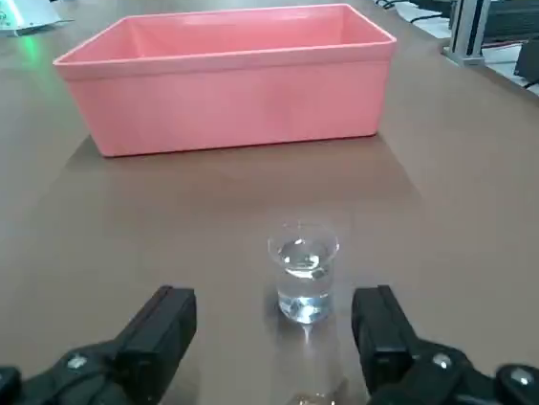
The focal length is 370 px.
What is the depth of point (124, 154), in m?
0.387
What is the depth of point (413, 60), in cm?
63.9
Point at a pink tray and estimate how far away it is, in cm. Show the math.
Pixel: (229, 89)
Endpoints: (70, 90), (389, 64)
Size in pixels = sqrt((389 - 70)^2 + (90 - 64)^2) = 320 px
Physical size: about 30.1 cm
Depth = focal length * physical size / size in pixels = 370 * 30.1 / 320 = 34.8 cm
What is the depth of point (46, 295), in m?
0.240
